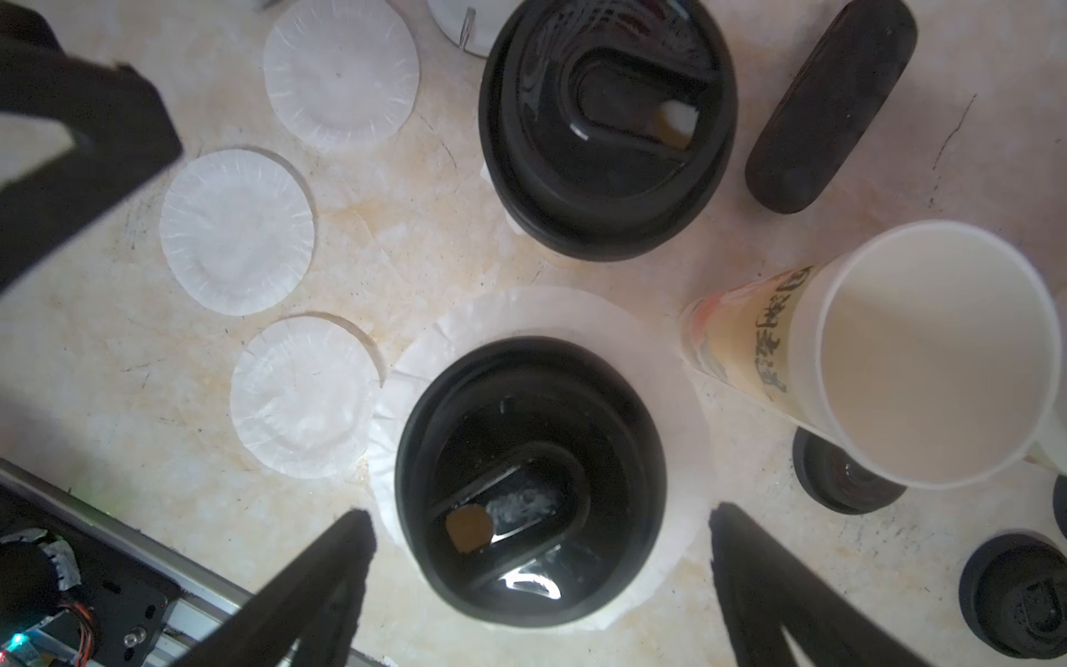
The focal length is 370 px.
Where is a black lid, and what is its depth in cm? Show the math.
Location: (531, 476)
Edges: (395, 481), (665, 481)
Size in pixels = 665 − 395 = 270 px
Actual size ≈ 8.4 cm
Depth = focal length × actual size / size in pixels = 370 × 8.4 / 270 = 11.5 cm
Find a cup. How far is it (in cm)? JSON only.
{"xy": [953, 415], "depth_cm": 14.7}
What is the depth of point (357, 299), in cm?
29.9
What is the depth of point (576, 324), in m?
0.126
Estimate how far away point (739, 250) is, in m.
0.302
